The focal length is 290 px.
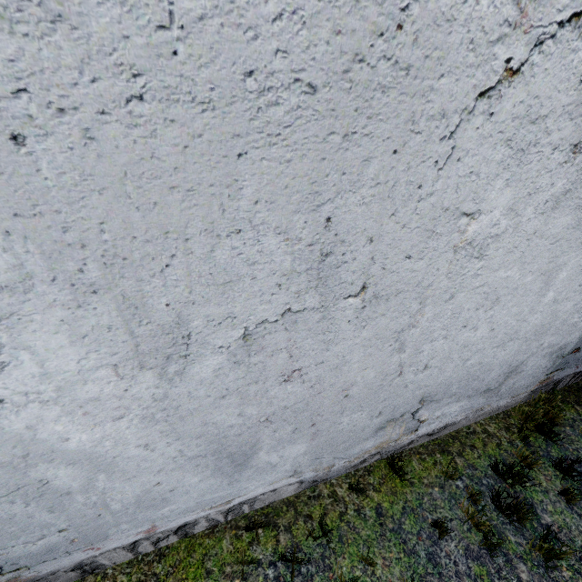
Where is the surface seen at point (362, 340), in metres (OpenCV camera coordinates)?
(0.64, 0.44, 2.60)

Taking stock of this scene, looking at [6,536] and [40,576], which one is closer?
[6,536]

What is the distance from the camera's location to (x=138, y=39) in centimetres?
105

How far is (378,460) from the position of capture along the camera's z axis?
183 inches

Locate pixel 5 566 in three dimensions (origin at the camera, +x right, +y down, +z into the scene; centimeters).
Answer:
(-268, 259, 273)

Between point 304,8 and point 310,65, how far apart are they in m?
0.18

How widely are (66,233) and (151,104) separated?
689mm

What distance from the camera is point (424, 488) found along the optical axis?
436 cm

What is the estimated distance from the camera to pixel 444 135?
5.57 feet

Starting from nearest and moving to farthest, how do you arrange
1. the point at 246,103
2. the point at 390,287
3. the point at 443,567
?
the point at 246,103 → the point at 390,287 → the point at 443,567

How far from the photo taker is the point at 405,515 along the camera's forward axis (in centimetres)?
409

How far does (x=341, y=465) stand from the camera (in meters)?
4.21

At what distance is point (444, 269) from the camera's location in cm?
242

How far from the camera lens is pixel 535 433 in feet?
16.9

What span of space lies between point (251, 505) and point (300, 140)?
4432 mm

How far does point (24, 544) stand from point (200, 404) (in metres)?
2.19

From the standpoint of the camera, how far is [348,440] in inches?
149

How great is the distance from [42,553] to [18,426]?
204 cm

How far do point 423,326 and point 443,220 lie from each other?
1.14m

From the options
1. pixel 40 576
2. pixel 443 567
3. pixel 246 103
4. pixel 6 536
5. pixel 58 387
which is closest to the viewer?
pixel 246 103

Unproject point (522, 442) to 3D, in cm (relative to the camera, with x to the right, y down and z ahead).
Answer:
(398, 260, 500)

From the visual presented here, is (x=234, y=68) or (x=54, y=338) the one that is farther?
(x=54, y=338)

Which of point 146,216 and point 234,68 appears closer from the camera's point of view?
point 234,68
